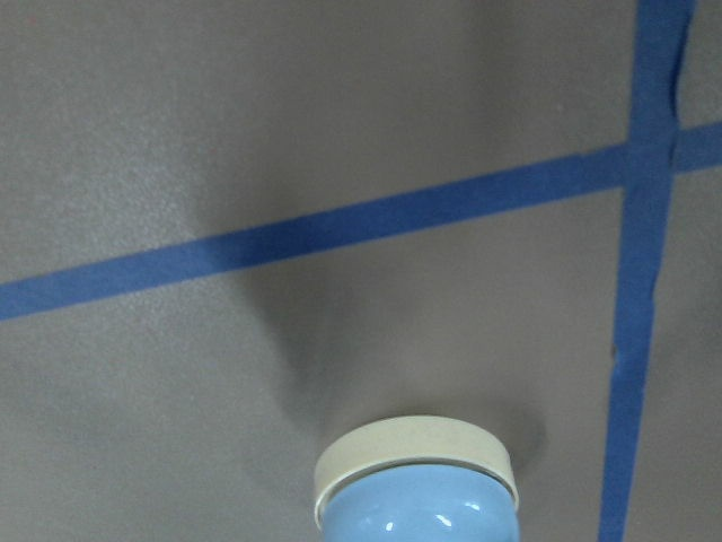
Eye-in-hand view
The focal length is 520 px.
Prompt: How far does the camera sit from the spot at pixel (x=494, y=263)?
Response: about 5.5 in

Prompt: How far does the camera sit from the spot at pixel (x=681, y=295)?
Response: about 5.8 in

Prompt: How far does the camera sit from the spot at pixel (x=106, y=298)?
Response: about 5.6 in

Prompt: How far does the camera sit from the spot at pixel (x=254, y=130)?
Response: about 4.5 in

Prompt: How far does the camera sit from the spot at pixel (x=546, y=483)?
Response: about 8.2 in

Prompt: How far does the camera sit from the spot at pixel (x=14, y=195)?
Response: about 4.8 in

